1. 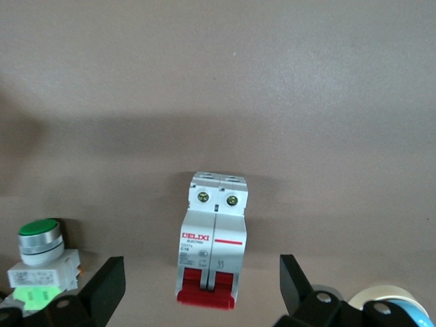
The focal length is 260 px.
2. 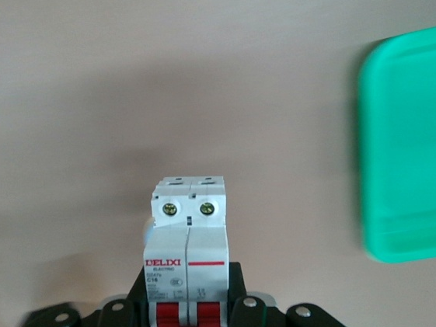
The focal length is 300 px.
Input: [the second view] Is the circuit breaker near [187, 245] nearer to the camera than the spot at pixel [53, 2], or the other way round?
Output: the circuit breaker near [187, 245]
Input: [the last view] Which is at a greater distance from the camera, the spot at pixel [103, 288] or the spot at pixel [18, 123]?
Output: the spot at pixel [103, 288]
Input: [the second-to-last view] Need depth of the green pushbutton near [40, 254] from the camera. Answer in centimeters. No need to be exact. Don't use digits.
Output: nineteen centimetres
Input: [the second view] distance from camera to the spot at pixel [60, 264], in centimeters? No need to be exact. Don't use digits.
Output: forty centimetres
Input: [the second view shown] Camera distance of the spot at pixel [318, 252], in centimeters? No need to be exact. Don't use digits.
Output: forty centimetres
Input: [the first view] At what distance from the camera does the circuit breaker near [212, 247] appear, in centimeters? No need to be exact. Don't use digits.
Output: fourteen centimetres
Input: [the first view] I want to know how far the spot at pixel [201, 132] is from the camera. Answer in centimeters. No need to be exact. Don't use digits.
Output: twenty centimetres
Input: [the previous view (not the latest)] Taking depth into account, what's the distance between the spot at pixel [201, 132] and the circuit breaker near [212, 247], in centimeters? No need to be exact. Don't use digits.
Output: nine centimetres
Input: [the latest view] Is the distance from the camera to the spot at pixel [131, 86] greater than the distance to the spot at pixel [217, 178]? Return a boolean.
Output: true
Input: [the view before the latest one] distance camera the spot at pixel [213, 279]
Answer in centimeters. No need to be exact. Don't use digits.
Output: fifteen centimetres
